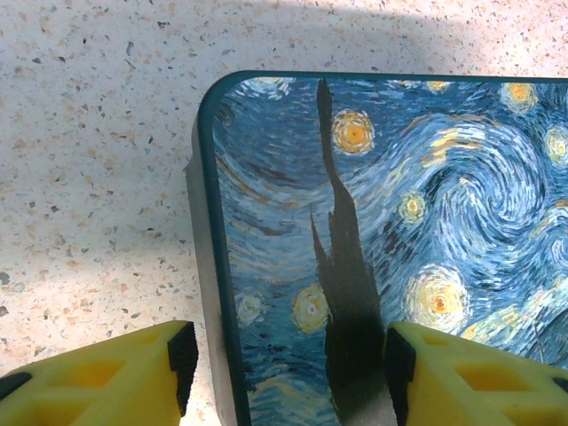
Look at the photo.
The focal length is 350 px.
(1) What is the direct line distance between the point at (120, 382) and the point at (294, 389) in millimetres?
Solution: 40 mm
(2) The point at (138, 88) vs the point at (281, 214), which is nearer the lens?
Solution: The point at (281, 214)
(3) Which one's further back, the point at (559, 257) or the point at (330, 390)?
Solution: The point at (559, 257)
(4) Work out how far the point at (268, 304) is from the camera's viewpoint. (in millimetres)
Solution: 82 mm
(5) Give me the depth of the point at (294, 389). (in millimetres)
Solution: 82 mm
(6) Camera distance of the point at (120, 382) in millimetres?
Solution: 61 mm
